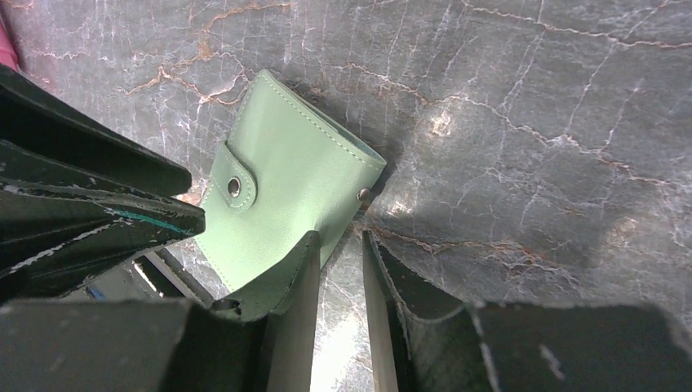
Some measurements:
Need depth of the surface at <539, 29> from the camera.
The surface at <539, 29> appears at a camera distance of 112 mm.

Work out how far the surface at <236, 308> is from the surface at <362, 300>.
Measured point to point, the surface at <236, 308> and the surface at <362, 300> are 96 mm apart.

Kindly provide the distance between the surface at <290, 156> and the surface at <413, 64>.
The distance of the surface at <290, 156> from the surface at <413, 64> is about 64 mm.

What is the distance between the surface at <37, 55> and the surface at <378, 27>, measured point to point?
The direct distance between the surface at <37, 55> and the surface at <378, 27> works out to 373 mm.

For this image, determine the depth of the surface at <37, 55>.
Looking through the camera, the surface at <37, 55> is about 338 mm away.

